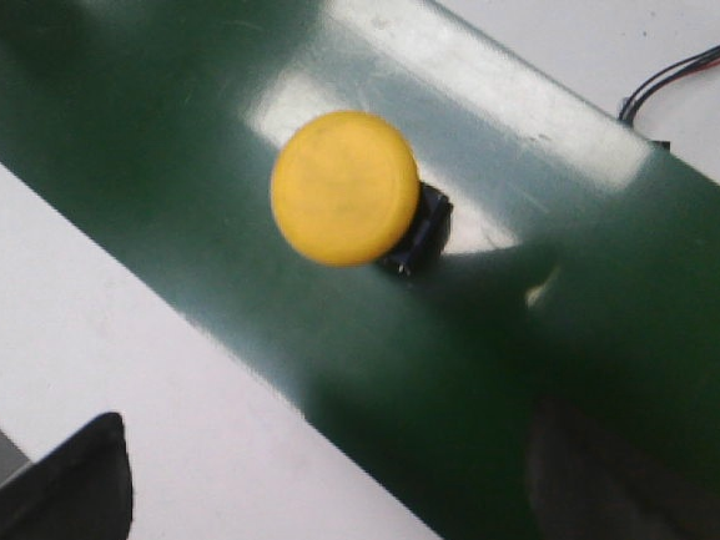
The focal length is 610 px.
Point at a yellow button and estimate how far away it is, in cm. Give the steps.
Location: (346, 181)
Opposite edges: (345, 111), (345, 265)
Size in pixels = 265 - 111 = 154 px
Real size ≈ 3.5 cm
Distance = focal length × real size / size in pixels = 610 × 3.5 / 154 = 13.9 cm
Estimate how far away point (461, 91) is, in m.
0.21
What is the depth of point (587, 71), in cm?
26.3
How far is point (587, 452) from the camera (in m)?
0.09
